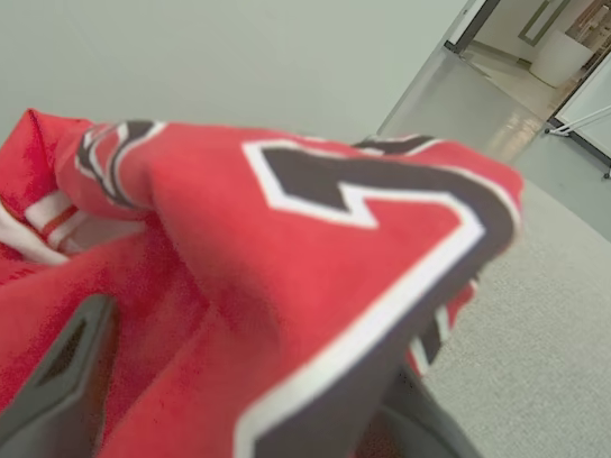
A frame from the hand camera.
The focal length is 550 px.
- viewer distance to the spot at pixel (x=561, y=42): 469.7 cm.
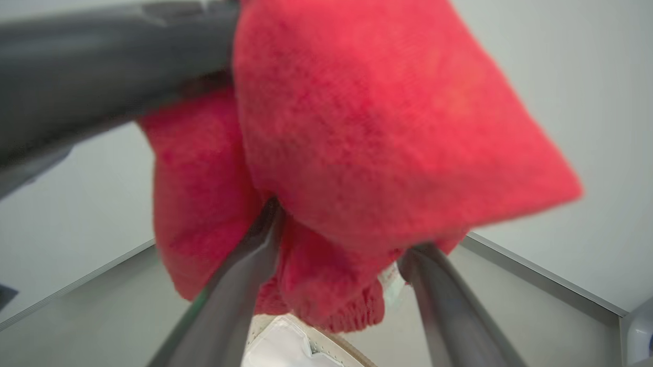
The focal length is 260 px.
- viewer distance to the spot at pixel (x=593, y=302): 56.6 cm.
